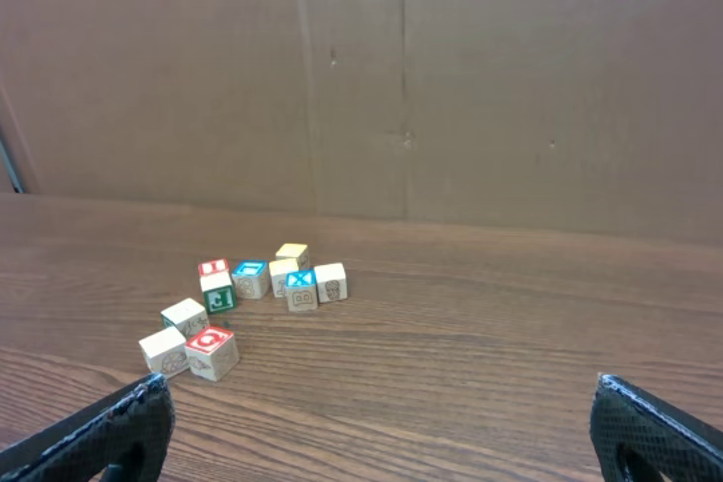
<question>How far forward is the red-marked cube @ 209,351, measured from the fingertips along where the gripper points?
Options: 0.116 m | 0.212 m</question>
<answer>0.212 m</answer>
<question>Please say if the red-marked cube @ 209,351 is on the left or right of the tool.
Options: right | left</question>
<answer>left</answer>
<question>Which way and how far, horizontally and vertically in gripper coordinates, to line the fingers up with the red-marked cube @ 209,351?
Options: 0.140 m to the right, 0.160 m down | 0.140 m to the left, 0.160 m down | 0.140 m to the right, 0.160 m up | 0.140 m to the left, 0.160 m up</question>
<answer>0.140 m to the left, 0.160 m down</answer>
